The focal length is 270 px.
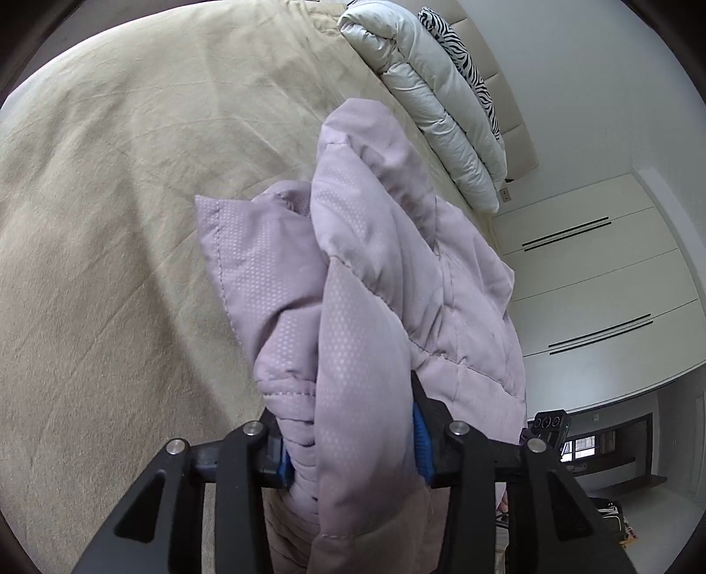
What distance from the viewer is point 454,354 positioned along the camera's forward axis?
0.509ft

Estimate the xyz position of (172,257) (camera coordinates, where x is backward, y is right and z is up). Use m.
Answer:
(-0.103, -0.082, 0.022)

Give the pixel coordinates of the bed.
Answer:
[110, 221]

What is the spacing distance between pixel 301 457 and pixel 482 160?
43.85 inches

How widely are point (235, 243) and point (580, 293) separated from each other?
228.8 cm

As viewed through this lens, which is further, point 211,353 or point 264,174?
point 264,174

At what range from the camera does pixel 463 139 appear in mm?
770

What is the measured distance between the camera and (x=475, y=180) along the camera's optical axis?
2.865ft

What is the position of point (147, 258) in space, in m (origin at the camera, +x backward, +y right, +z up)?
(-0.093, -0.090, 0.021)

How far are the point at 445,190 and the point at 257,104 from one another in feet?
2.17

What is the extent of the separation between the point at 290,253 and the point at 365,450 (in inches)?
2.69

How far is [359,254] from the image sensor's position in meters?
0.10

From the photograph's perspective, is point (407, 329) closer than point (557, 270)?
Yes

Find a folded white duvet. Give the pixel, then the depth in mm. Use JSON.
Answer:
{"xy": [437, 102], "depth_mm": 667}

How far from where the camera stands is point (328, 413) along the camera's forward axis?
0.07m

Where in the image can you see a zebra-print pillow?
(463, 49)

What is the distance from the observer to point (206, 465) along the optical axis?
0.06 meters

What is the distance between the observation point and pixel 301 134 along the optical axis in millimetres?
204

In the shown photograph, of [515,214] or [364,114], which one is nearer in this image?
[364,114]

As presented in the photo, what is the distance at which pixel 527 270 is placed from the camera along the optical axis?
191.4 cm
